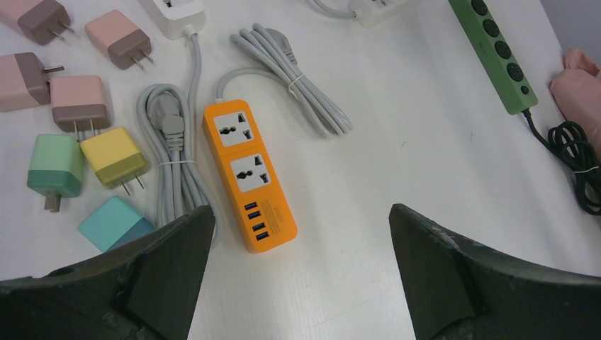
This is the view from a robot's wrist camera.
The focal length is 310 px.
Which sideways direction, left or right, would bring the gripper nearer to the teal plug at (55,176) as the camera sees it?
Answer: Left.
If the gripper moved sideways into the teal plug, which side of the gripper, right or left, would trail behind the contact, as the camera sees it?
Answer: Right.
